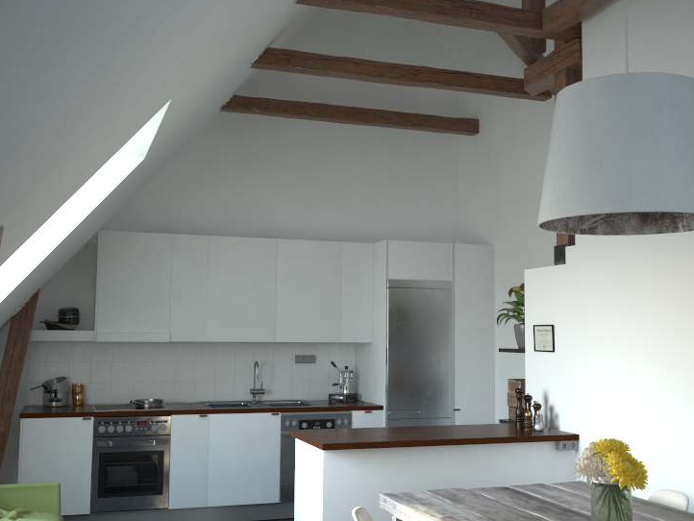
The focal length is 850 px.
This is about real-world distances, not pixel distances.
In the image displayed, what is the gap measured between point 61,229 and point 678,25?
3.67m

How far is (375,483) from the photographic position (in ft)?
16.2

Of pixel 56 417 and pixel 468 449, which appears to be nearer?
pixel 468 449

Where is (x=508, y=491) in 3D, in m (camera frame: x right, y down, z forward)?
(0.77, 1.11, 4.09)

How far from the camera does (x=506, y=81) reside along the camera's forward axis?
22.5 ft

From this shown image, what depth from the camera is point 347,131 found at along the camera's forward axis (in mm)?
8296

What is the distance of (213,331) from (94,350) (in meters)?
1.06

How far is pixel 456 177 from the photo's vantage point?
862 cm

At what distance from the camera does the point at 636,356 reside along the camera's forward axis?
15.8ft

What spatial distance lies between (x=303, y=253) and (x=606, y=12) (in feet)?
11.2

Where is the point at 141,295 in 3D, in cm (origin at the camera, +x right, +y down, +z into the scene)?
(-170, 29, 712)

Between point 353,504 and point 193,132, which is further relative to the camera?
point 193,132

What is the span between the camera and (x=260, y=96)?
8.06 metres

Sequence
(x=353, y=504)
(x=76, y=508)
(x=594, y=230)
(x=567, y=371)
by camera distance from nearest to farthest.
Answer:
(x=594, y=230), (x=353, y=504), (x=567, y=371), (x=76, y=508)

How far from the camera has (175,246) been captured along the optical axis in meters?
7.24

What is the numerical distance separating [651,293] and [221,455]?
12.4 feet

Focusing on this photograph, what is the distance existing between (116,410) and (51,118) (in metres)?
5.03

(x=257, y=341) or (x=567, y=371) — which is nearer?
(x=567, y=371)

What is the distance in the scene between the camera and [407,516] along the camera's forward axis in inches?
145

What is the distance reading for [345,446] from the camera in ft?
15.9

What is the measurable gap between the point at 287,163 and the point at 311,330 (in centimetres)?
164

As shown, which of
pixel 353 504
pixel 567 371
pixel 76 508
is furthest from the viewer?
pixel 76 508

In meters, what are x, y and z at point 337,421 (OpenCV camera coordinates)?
(-0.08, 1.36, 7.24)
